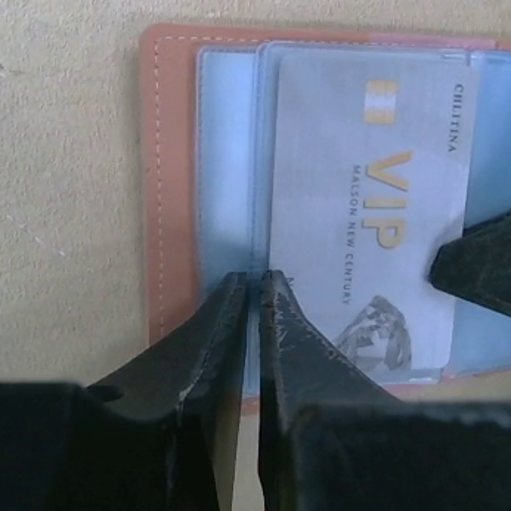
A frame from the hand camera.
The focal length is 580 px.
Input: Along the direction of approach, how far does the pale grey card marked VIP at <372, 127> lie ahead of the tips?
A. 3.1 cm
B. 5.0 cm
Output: A
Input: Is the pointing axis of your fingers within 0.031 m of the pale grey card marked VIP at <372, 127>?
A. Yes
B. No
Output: B
